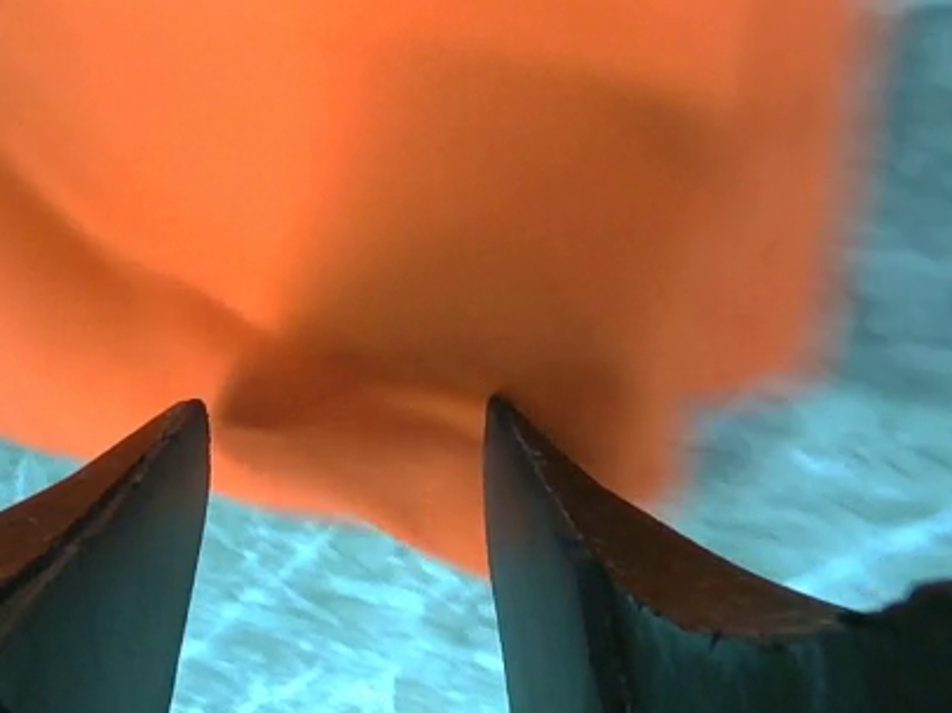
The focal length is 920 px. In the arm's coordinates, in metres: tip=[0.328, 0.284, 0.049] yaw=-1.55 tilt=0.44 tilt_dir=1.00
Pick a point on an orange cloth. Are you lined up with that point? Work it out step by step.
Orange cloth: pixel (338, 97)
Spot straight below the gripper: (391, 343)
Gap right in the image ≈ -0.009 m
Gap up in the image ≈ 0.045 m
Image right, in the arm's axes = (cos(yaw), sin(yaw)) = (cos(-1.55), sin(-1.55)) = (0.021, -1.000)
Image up, in the arm's axes = (-sin(yaw), cos(yaw)) = (1.000, 0.021)
Move = gap right × image right + gap up × image up = -0.009 × (0.021, -1.000) + 0.045 × (1.000, 0.021) = (0.045, 0.010) m
New position = tip + move = (0.328, 0.284) + (0.045, 0.010) = (0.373, 0.294) m
Length of the move = √(0.045² + 0.010²) = 0.046 m
Lined up (within 0.02 m)? 0.046 ≥ 0.02, so no
